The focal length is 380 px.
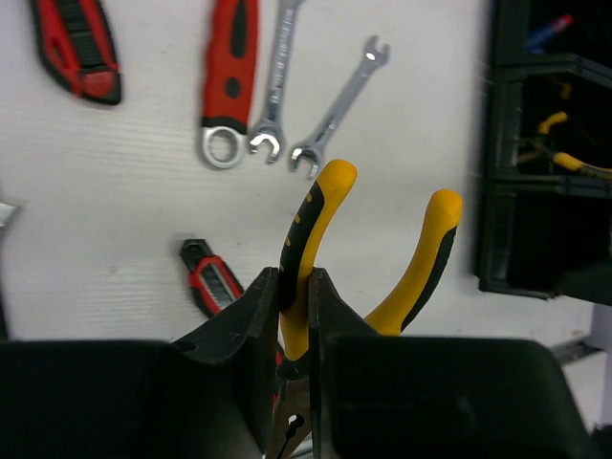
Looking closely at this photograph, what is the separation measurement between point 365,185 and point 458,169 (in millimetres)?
135

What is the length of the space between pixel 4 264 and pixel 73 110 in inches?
3.73

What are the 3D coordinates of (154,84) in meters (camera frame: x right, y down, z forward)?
(-0.098, -0.096, 0.237)

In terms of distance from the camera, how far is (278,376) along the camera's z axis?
149 millimetres

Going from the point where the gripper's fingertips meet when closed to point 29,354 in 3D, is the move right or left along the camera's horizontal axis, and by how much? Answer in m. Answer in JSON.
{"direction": "left", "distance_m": 0.020}

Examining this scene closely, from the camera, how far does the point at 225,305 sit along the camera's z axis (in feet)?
0.850

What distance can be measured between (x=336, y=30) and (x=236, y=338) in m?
0.299

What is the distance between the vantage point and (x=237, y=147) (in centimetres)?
26.3

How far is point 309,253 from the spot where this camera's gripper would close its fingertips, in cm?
2.5

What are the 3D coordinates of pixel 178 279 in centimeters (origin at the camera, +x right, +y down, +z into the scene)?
(-8.9, 3.1, 25.6)

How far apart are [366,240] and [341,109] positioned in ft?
0.387

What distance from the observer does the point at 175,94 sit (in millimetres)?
244

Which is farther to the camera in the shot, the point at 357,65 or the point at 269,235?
the point at 357,65

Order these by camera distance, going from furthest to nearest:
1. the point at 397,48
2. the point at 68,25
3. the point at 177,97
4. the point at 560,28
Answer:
the point at 560,28 → the point at 397,48 → the point at 177,97 → the point at 68,25

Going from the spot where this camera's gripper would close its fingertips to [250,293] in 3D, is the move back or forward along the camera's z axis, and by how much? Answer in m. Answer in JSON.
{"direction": "back", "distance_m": 0.038}

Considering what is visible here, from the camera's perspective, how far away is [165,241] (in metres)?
0.249

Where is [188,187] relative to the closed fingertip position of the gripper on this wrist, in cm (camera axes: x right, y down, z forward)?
(-7.6, -4.8, 10.5)

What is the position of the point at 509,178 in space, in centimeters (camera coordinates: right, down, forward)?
(20.9, -5.9, 38.7)

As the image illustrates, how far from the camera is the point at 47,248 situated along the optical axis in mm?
214

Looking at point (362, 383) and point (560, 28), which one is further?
point (560, 28)

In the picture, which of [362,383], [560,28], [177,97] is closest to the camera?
[362,383]

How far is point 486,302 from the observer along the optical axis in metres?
0.459

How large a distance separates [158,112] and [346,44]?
170 millimetres

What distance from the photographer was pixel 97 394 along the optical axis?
0.103 feet

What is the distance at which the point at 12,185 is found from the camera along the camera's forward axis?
0.203m

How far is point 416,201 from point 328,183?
280 millimetres

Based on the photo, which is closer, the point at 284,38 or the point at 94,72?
the point at 94,72
